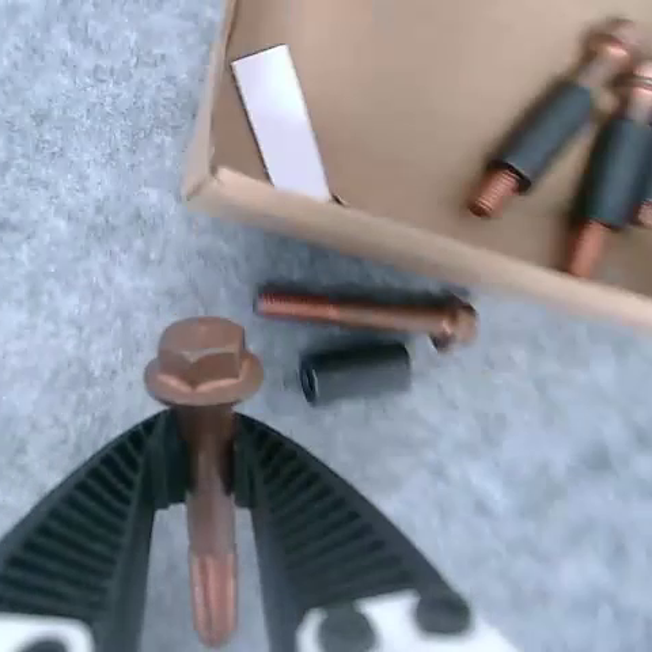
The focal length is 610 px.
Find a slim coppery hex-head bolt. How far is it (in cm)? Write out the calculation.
Position in the image: (451, 322)
Edge pixels: (267, 317), (476, 325)
Size in pixels = √((476 − 267)² + (325 − 317)²) = 209 px
Physical size ≈ 7.0 cm
Depth = focal length × physical size / size in pixels = 610 × 7.0 / 209 = 20.4 cm
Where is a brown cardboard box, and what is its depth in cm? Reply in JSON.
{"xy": [414, 84], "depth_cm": 20.4}
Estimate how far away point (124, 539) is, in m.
0.094
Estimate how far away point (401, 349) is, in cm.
20.7
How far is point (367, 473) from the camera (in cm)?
22.6
